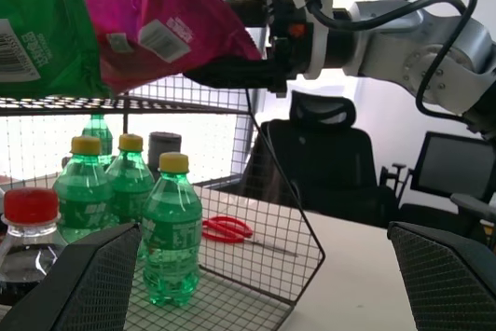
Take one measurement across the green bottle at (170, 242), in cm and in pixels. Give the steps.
Actual size: about 15.8 cm
Endpoints: (168, 302), (174, 152)
Apparent size = sqrt((174 - 168)^2 + (302 - 152)^2) = 150 px
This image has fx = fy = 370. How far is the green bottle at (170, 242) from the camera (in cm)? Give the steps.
Depth = focal length * actual size / apparent size = 370 * 15.8 / 150 = 39.0 cm
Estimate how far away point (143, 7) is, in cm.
23.4
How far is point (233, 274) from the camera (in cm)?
46.9
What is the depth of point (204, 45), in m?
0.262
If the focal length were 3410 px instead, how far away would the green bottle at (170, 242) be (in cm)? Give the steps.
Depth = focal length * actual size / apparent size = 3410 * 15.8 / 150 = 359.2 cm
